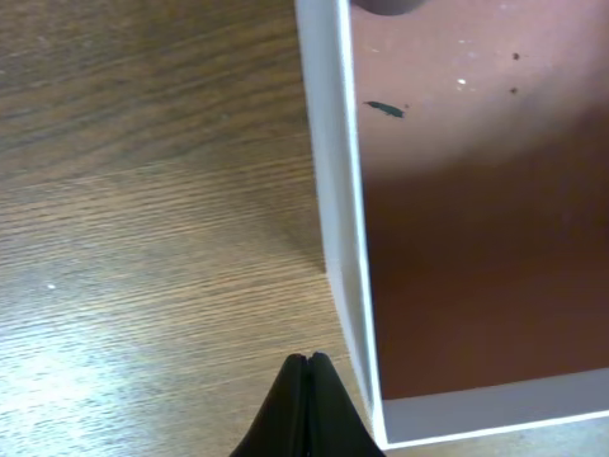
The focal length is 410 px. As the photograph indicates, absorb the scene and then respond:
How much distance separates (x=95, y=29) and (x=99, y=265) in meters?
0.092

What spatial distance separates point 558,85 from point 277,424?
0.172 meters

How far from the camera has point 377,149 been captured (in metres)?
0.169

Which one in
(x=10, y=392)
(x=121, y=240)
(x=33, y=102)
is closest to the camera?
(x=33, y=102)

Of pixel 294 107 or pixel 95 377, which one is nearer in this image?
pixel 294 107

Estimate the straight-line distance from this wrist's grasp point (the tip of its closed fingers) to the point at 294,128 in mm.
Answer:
100

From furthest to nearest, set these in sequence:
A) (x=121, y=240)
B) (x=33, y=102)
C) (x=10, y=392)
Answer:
(x=10, y=392)
(x=121, y=240)
(x=33, y=102)

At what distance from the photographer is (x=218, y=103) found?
0.158m

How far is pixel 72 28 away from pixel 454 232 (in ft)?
0.556

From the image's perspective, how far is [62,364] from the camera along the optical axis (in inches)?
7.53

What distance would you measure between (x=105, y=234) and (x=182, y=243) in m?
0.031

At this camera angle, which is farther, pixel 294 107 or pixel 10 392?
pixel 10 392

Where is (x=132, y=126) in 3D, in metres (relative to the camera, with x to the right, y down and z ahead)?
(-0.066, -0.039, 0.158)

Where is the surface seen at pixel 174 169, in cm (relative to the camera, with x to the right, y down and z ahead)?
(-5.2, -2.3, 16.5)

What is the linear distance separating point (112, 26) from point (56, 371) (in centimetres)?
15.3

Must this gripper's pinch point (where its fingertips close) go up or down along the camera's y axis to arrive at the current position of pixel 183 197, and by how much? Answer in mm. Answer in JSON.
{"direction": "up", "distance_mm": 47}

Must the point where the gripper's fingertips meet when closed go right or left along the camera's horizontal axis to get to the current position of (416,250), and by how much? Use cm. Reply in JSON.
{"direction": "right", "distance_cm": 4.9}

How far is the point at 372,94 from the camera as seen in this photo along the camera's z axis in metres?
0.161

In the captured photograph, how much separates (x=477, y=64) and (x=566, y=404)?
0.123 meters

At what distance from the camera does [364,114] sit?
16.4 cm

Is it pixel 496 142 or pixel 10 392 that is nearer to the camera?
pixel 496 142

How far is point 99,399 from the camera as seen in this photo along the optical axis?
0.199 metres

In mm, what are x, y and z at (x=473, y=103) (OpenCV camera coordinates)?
(68, -50, 165)

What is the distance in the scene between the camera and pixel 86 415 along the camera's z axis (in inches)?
7.94

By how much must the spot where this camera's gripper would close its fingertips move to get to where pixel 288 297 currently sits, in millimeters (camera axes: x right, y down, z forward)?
(-8, -3, 93)

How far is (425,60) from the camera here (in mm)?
158

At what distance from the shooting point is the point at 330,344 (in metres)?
0.198
